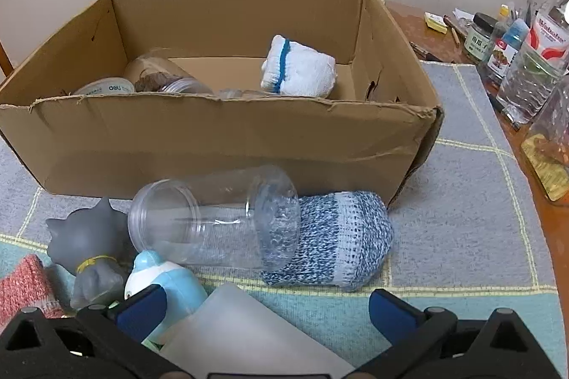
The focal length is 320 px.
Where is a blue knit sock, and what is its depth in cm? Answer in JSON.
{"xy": [346, 228], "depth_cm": 17.1}
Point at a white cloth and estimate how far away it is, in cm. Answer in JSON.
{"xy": [309, 70], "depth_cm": 25.8}
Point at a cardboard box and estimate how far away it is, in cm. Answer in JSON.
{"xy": [363, 139], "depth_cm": 15.0}
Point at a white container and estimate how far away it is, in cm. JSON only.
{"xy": [111, 85], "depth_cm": 24.2}
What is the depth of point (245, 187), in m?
0.169
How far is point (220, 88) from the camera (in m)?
0.302
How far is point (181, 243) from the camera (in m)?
0.166
